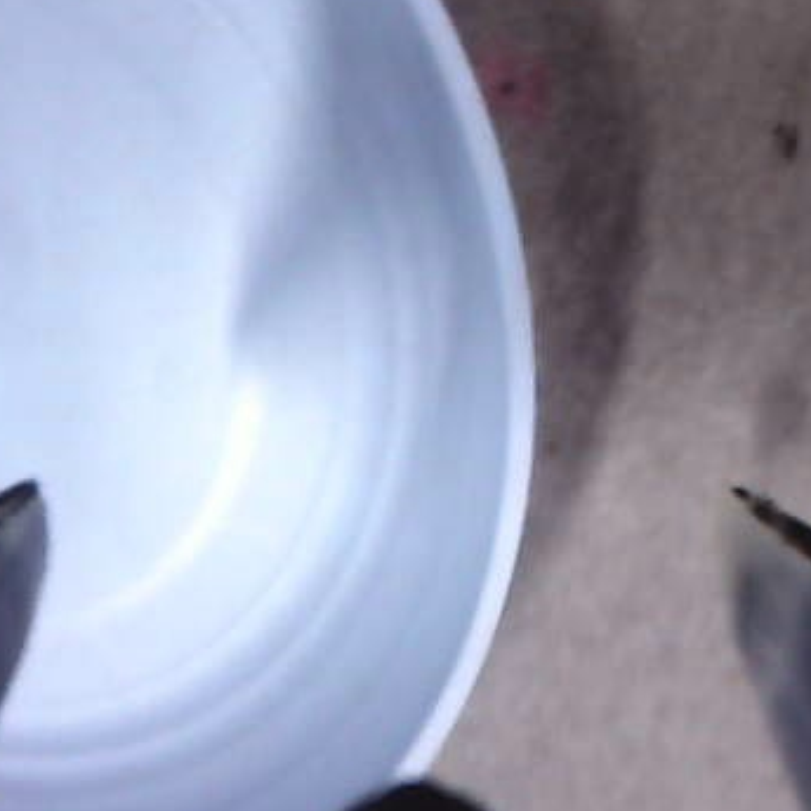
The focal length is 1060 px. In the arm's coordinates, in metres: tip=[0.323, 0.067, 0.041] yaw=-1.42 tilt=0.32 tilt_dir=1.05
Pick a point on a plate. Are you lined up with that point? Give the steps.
Plate: at (64, 154)
Going straight down, the gripper lands at: (446, 445)
Offset right in the picture ≈ -0.061 m
Offset up in the picture ≈ 0.042 m
Picture right, in the arm's axes = (cos(yaw), sin(yaw)) = (cos(-1.42), sin(-1.42)) = (0.150, -0.989)
Picture up, in the arm's axes = (-sin(yaw), cos(yaw)) = (0.989, 0.150)
Move = offset right × picture right + offset up × picture up = -0.061 × (0.150, -0.989) + 0.042 × (0.989, 0.150) = (0.032, 0.067) m
Goal = tip + move = (0.323, 0.067) + (0.032, 0.067) = (0.355, 0.134) m
Distance to move = √(0.032² + 0.067²) = 0.074 m
Lined up (within 0.02 m)? 0.074 ≥ 0.02, so no
